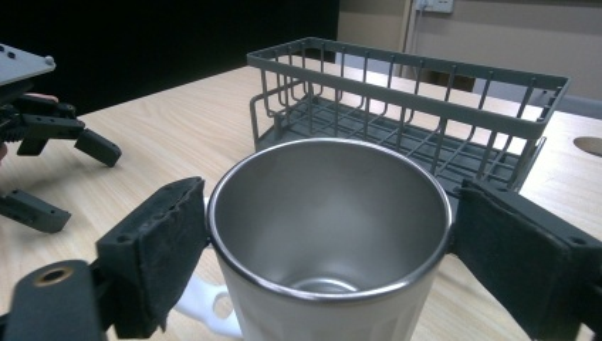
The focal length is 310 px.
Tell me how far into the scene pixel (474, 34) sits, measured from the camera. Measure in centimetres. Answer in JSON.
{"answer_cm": 140.9}
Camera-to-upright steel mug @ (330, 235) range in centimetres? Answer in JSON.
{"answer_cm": 15.7}
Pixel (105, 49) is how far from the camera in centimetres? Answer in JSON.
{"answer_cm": 94.5}
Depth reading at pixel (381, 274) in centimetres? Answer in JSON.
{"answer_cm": 14.7}
